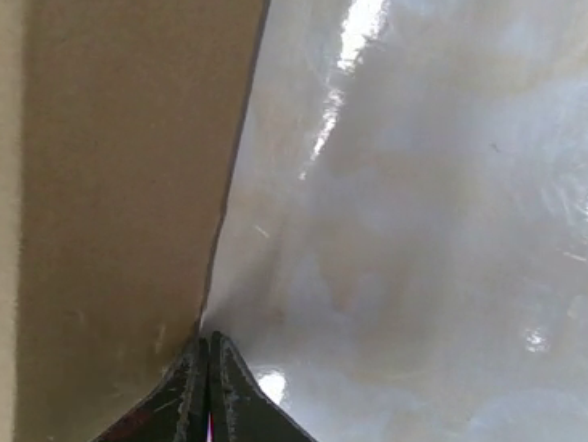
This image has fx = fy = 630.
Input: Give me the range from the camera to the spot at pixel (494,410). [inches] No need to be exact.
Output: About 5 in
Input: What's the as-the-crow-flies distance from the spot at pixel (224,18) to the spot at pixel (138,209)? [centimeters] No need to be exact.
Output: About 4 cm
